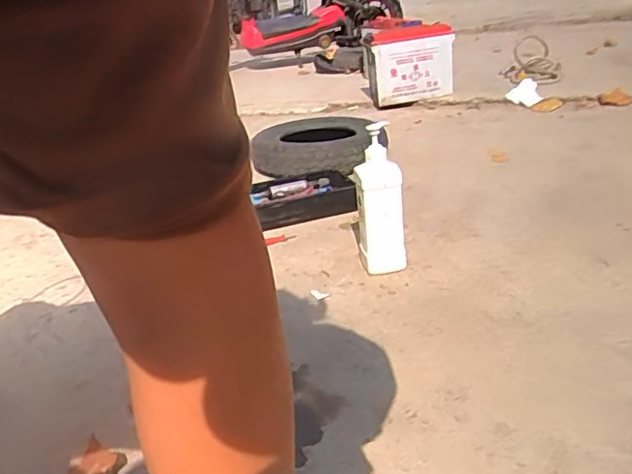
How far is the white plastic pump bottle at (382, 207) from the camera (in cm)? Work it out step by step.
Edges: (371, 123), (386, 274)
Real size ≈ 28.7 cm
Size in the image = √((386 − 371)² + (274 − 123)²) = 152 px
Focal length ≈ 580 px
Distance = focal length × real size ÷ size in the image = 580 × 28.7 ÷ 152 = 109.5 cm
